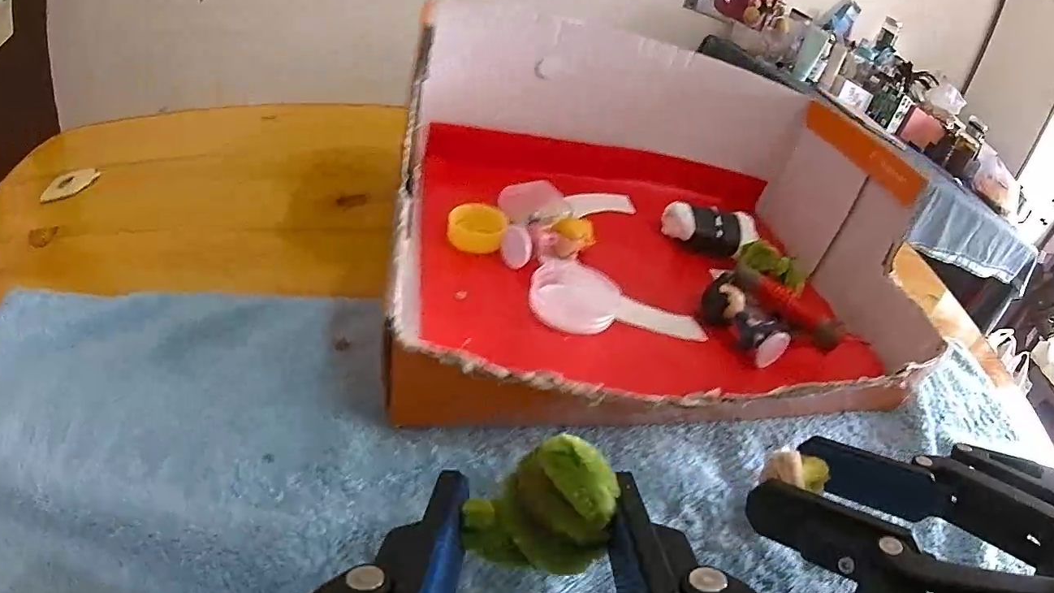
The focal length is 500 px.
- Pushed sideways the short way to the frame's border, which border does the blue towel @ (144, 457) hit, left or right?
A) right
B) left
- B)
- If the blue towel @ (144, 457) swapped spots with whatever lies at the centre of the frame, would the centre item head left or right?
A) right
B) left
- B)
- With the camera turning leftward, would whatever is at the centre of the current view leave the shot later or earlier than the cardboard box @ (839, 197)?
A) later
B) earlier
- A)
